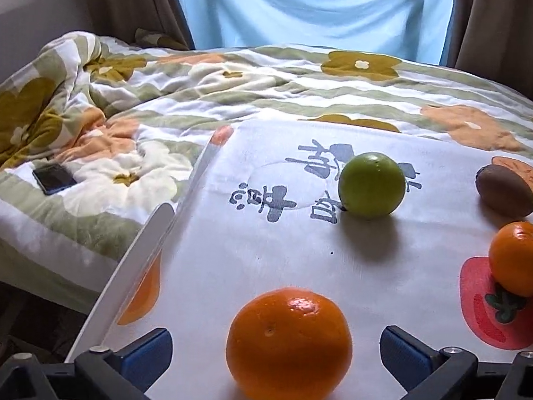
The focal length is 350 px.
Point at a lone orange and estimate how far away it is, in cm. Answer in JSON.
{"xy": [289, 347], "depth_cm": 14.8}
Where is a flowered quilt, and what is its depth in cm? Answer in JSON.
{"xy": [283, 85], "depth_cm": 96.2}
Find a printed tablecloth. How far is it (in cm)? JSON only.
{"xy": [283, 255], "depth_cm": 24.9}
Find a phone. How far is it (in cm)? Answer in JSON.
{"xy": [54, 178], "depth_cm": 65.4}
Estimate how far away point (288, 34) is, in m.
1.385
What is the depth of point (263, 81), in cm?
95.0
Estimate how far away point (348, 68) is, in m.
1.046
